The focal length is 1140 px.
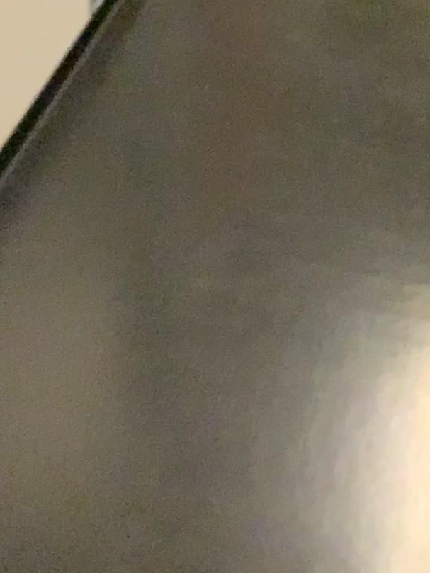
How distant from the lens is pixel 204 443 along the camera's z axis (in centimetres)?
144

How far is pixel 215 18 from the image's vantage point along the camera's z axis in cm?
213

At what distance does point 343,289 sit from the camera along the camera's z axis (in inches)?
64.0

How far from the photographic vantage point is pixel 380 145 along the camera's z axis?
1.86m

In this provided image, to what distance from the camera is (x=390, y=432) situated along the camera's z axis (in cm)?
145

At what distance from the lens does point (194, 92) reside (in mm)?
1958

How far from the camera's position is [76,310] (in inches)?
62.9

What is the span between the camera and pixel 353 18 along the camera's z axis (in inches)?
84.0

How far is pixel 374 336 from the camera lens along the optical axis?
1564 millimetres
